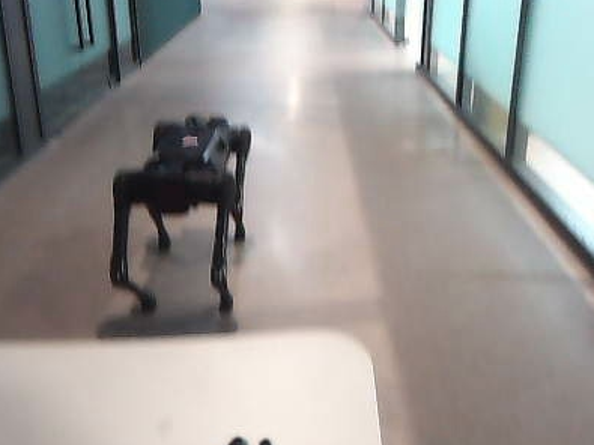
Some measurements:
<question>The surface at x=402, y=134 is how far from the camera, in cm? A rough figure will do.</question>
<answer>377</answer>
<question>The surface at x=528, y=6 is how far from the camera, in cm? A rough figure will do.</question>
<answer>287</answer>
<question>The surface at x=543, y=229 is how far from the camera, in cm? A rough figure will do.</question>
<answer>263</answer>
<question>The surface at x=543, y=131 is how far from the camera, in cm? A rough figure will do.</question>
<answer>276</answer>
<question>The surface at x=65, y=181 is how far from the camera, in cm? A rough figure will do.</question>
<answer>307</answer>
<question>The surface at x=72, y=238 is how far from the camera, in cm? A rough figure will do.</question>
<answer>254</answer>
